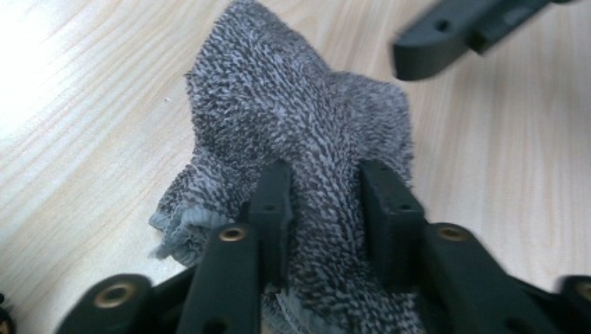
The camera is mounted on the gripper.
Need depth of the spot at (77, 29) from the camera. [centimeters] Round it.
16 cm
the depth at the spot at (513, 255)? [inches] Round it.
6 in
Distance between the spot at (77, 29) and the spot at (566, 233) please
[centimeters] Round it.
29 cm
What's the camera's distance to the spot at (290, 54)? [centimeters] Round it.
9 cm
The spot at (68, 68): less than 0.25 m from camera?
yes
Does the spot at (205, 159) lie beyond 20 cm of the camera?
no
